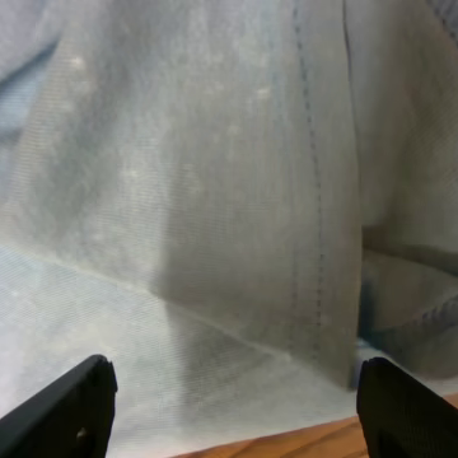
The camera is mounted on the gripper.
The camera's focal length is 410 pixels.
The distance separating the cloth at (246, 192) from the fingertips is 1.7 inches.
